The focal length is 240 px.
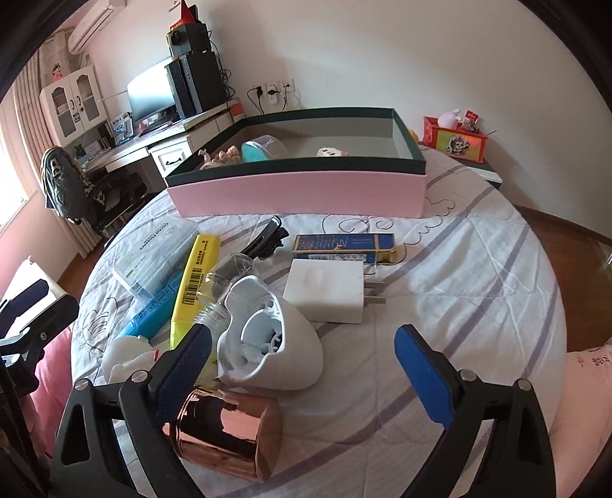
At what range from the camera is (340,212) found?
0.724 ft

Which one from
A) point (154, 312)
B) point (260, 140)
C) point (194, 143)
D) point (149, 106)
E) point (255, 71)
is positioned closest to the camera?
point (154, 312)

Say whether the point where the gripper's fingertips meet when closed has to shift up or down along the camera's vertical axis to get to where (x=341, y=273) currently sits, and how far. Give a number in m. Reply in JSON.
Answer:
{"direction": "up", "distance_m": 0.029}

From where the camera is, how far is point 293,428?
0.105m

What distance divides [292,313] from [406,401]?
8.1 cm

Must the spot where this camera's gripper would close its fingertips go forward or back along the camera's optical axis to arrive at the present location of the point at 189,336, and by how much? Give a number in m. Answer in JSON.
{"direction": "back", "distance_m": 0.039}

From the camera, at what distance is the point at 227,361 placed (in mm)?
108

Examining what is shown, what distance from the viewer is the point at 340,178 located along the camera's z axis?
7.66 inches

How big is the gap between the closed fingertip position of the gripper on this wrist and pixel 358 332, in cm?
3.6

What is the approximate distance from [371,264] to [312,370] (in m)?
0.096

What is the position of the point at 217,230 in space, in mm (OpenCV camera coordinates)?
(-88, -34, 235)

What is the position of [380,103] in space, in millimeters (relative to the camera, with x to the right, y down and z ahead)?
(435, -880, 1036)

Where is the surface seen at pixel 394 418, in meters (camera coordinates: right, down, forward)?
(0.049, 0.083, 0.098)

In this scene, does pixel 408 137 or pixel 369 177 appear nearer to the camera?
pixel 369 177

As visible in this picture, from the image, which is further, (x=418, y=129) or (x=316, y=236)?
(x=418, y=129)

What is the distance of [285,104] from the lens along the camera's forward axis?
1159 mm

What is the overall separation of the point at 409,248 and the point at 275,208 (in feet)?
0.443

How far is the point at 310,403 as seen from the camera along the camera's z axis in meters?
0.114

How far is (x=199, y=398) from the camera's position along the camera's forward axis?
0.091m

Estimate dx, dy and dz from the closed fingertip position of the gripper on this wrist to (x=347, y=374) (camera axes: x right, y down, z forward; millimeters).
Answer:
(25, 28, -7)

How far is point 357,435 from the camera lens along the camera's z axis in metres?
0.096

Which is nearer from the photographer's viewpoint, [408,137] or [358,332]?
[358,332]

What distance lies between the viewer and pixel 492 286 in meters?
0.137

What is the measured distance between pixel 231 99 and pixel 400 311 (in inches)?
60.97

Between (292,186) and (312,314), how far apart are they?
0.123 m

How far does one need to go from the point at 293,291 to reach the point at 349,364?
5.6cm

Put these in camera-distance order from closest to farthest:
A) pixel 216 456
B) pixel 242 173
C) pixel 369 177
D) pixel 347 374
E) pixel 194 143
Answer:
pixel 216 456, pixel 347 374, pixel 369 177, pixel 242 173, pixel 194 143
